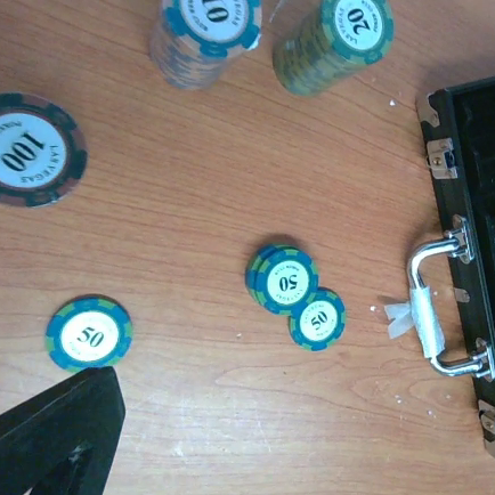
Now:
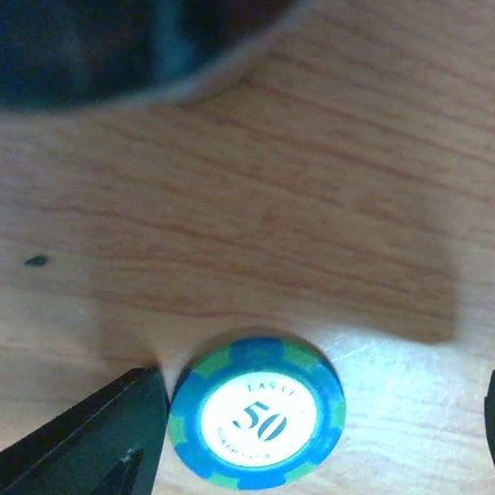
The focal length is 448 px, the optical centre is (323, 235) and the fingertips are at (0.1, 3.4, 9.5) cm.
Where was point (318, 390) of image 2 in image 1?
[117, 319]
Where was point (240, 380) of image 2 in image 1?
[78, 317]
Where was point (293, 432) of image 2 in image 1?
[107, 341]
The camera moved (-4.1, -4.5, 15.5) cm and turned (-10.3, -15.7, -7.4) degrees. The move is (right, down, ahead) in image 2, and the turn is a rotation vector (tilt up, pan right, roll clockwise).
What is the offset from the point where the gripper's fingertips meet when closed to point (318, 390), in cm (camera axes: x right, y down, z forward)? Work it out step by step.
In image 1: (117, 319)
Lens distortion: small
Without the rotation = (117, 319) rotated by (10.3, 15.7, 7.4) degrees = (251, 217)
Disparity in y = 217 − 390 = -173 px
Pixels from centre = 217 − 235 = -18 px
Depth = (focal length × move down − pixels from centre × move ahead) ÷ disparity = (448 × (-4.5) − (-18) × 15.5) ÷ (-173) = (-2016 − (-279)) ÷ (-173) = -1737 ÷ (-173) = 10.0 cm
Right of the camera = (x − centre x) × depth ÷ focal length = (318 − 323) × 10.0 ÷ 448 = -0.1 cm
Down from the camera = (y − centre y) × depth ÷ focal length = (390 − 235) × 10.0 ÷ 448 = 3.5 cm
From the fingertips = (right, down, depth) − fingertips = (-0.1, 3.5, 10.0) − (0.1, 3.4, 9.5) = (-0.2, 0.1, 0.5) cm
Would the fingertips close on that exact spot? yes
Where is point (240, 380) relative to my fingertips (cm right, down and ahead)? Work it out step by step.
In image 1: (78, 317)
Lens distortion: small
Without the rotation = (78, 317) rotated by (10.3, 15.7, 7.4) degrees = (219, 210)
Disparity in y = 210 − 380 = -170 px
Pixels from centre = 210 − 235 = -25 px
Depth = (focal length × move down − pixels from centre × move ahead) ÷ disparity = (448 × (-4.5) − (-25) × 15.5) ÷ (-170) = (-2016 − (-387.5)) ÷ (-170) = -1628.5 ÷ (-170) = 9.6 cm
Right of the camera = (x − centre x) × depth ÷ focal length = (240 − 323) × 9.6 ÷ 448 = -1.8 cm
Down from the camera = (y − centre y) × depth ÷ focal length = (380 − 235) × 9.6 ÷ 448 = 3.1 cm
From the fingertips = (right, down, depth) − fingertips = (-1.8, 3.1, 9.6) − (0.1, 3.4, 9.5) = (-1.9, -0.3, 0.1) cm
Would the fingertips close on that exact spot? yes
